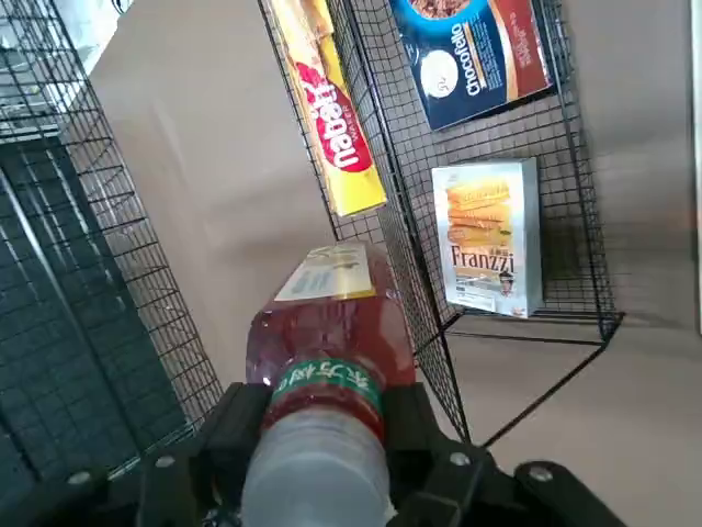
how far away is the dark blue Chocofello box near (x=472, y=49) from the camera in this shot
About 35.9 cm.
What's the depth of the spot at pixel (x=293, y=150) in this frame?
About 65.5 cm.
Need to know the nearer one: the spot at pixel (x=54, y=384) or the white-and-orange Franzzi box near (x=488, y=235).
The white-and-orange Franzzi box near (x=488, y=235).
Where along the depth axis is the yellow-and-red packet near (x=327, y=115), counting from the camera?
About 28.4 cm.
When you look at this photo, can you tell me which of the two, the spot at pixel (x=488, y=109) or the white cap near (x=313, y=478), is positioned farther away from the camera that took it?
The spot at pixel (x=488, y=109).
Is the spot at pixel (x=250, y=223) farther from the camera than the bottle near (x=330, y=331), or is it the other way around?
The spot at pixel (x=250, y=223).
